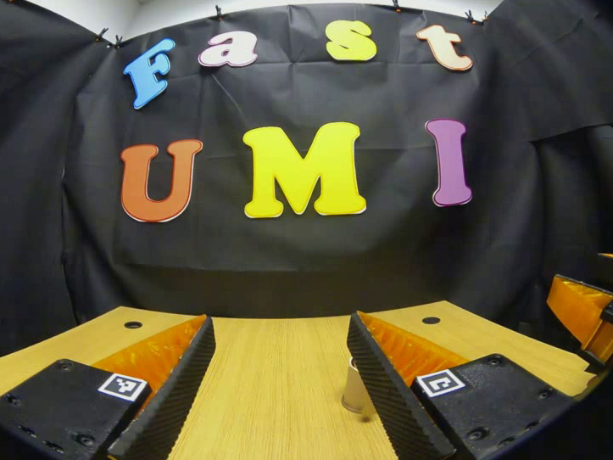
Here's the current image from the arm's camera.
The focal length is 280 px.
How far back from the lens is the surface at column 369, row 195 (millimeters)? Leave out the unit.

817

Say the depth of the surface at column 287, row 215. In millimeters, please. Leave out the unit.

821

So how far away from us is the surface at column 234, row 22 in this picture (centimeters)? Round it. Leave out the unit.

78

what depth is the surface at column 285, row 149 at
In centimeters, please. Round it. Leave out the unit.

81

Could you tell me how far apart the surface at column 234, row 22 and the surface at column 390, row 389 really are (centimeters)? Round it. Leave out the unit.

129

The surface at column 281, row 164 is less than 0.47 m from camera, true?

no

